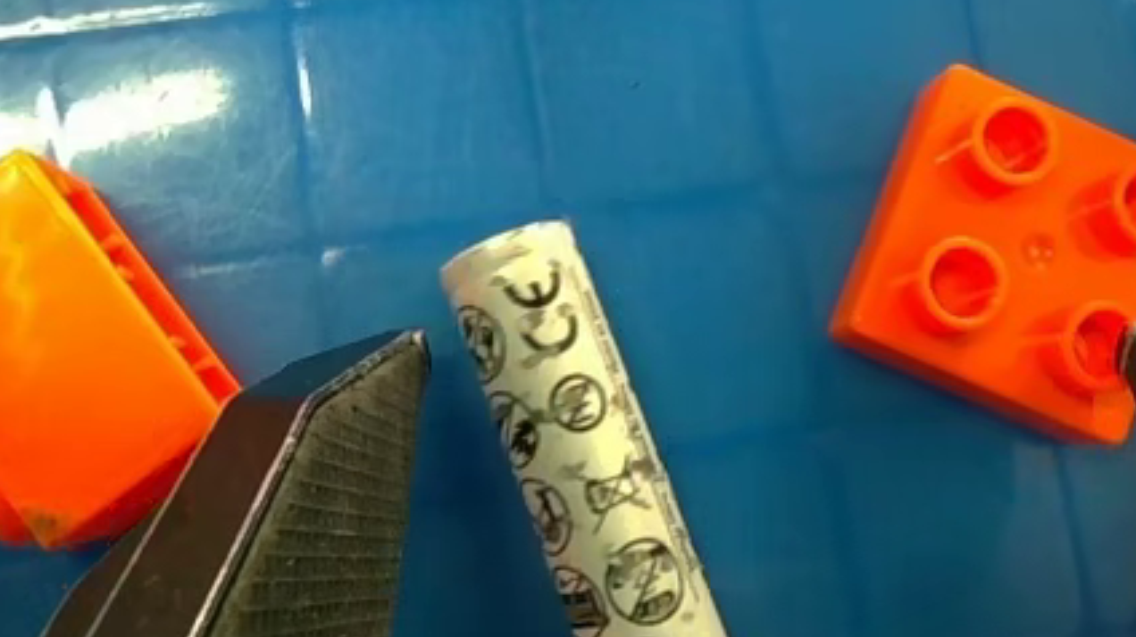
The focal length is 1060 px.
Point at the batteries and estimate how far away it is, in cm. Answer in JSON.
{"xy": [588, 475], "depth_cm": 10.1}
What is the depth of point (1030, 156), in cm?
11.0
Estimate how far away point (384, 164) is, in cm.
11.5
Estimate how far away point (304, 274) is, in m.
0.112
